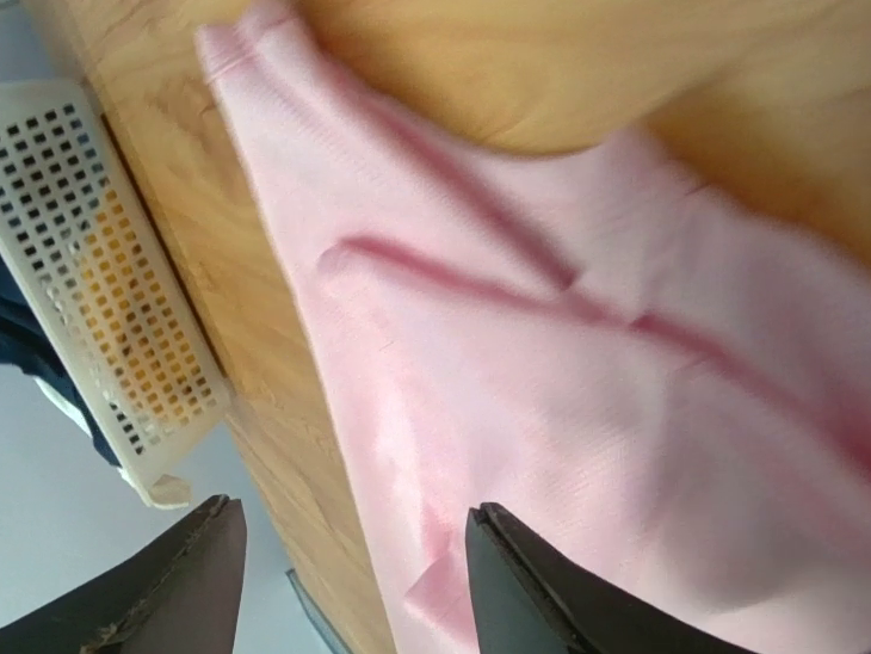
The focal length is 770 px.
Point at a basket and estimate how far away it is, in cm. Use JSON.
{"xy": [17, 133], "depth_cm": 51.1}
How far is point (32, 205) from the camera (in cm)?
52.0
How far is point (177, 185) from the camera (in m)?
0.447
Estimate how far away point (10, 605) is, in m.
0.897
